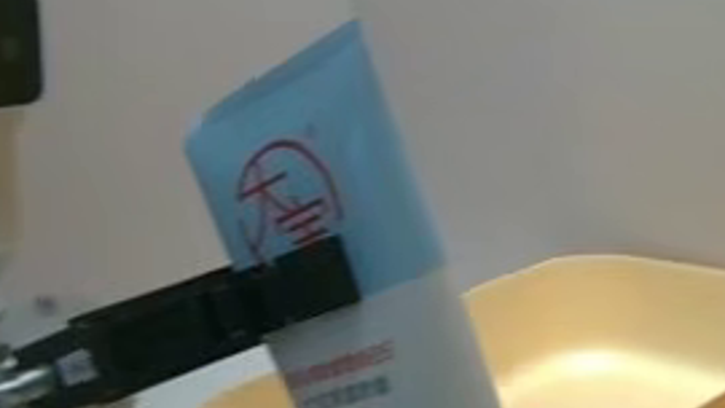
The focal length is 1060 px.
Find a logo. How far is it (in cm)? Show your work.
Position in the image: (285, 191)
Edge pixels: (266, 146), (301, 245)
Size in pixels = sqrt((301 - 266)**2 + (245 - 146)**2) = 105 px
Physical size ~ 2.7 cm
Distance = focal length * physical size / size in pixels = 1060 * 2.7 / 105 = 27.3 cm
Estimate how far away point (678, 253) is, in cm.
73.4
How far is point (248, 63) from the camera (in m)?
0.941
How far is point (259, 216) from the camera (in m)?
0.278
